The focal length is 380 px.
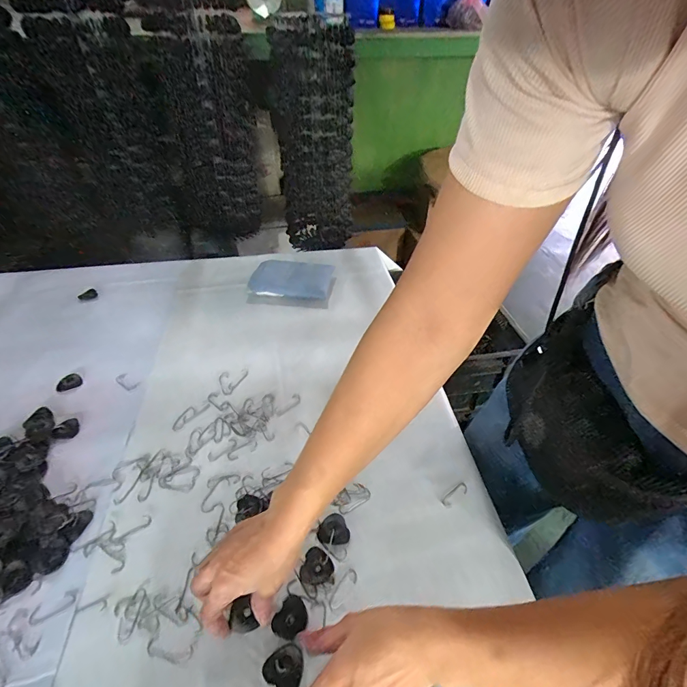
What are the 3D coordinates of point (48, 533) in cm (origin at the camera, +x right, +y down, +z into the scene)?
(-33.2, 21.5, 43.0)

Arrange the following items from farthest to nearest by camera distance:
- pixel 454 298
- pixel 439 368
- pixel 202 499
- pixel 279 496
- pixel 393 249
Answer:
pixel 393 249 → pixel 202 499 → pixel 279 496 → pixel 439 368 → pixel 454 298

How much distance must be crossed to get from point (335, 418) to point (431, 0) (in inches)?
65.41

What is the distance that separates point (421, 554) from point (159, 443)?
372mm

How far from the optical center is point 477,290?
259 mm

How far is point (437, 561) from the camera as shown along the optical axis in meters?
0.425

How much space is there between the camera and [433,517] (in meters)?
0.461

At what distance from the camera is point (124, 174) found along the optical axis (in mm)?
990

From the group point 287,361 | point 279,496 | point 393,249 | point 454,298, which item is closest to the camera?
point 454,298

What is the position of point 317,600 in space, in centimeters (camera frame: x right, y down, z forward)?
(-2.7, 26.5, 39.2)

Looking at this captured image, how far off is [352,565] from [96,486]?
335 millimetres

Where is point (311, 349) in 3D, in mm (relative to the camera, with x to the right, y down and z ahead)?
(-56, 10, 668)

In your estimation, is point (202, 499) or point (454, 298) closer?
point (454, 298)

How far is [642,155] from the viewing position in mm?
193

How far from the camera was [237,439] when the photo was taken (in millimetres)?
532

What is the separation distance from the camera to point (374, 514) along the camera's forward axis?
1.514ft

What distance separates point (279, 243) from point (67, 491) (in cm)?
151.1

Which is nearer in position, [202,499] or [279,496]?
[279,496]

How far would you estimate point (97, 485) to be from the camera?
0.483m

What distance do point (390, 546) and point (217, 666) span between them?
0.657ft

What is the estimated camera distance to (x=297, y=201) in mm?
1331

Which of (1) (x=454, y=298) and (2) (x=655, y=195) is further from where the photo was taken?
(1) (x=454, y=298)

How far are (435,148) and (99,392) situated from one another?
1698mm
